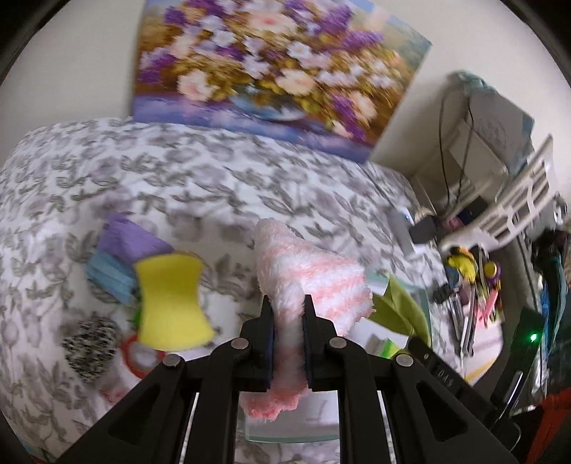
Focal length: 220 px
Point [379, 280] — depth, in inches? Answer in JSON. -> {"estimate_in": 13}
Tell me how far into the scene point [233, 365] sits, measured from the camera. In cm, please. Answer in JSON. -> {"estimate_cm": 6}
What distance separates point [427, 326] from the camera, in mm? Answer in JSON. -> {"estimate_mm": 209}
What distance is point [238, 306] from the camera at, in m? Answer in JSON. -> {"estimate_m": 0.26}
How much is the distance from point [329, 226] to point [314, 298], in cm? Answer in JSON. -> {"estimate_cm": 28}
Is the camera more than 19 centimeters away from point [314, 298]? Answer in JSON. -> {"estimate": false}
